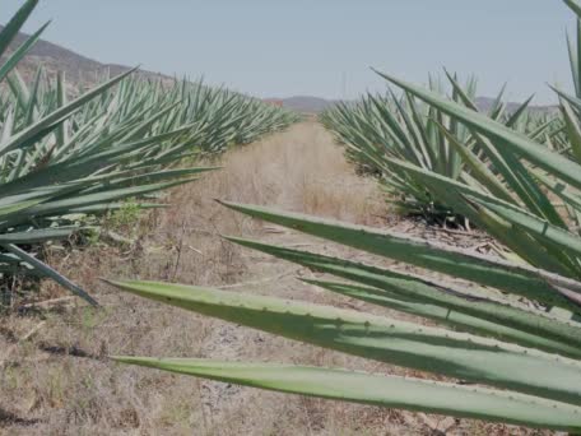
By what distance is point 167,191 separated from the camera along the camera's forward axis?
4.95 metres

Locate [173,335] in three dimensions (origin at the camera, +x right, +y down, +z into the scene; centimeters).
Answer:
(-49, 50, 232)

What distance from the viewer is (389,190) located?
15.7ft

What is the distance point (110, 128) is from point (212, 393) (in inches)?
89.7

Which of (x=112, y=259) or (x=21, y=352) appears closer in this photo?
(x=21, y=352)

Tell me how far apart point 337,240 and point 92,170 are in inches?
65.6

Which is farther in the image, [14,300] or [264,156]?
[264,156]

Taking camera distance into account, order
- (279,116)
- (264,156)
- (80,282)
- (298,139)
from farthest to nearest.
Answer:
(279,116) > (298,139) > (264,156) > (80,282)

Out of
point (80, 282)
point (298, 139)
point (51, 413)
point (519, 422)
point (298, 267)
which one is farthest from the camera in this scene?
point (298, 139)

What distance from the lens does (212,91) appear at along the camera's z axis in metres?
9.49

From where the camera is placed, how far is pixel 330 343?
1.85ft

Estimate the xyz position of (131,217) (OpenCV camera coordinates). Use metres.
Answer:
(-0.98, 0.00, 3.40)

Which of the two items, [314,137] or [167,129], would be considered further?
[314,137]

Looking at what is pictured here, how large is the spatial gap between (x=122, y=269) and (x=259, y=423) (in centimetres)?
145

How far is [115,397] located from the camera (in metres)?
1.86

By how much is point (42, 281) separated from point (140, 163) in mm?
876

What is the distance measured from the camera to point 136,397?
185 cm

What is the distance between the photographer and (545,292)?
76 cm

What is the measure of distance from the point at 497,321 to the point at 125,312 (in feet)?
6.78

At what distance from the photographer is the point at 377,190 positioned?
5.92m

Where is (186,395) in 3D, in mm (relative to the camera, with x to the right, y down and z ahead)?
(-362, 619, 1913)

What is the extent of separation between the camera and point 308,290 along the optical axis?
3.07m

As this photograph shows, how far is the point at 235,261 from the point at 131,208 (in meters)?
0.70
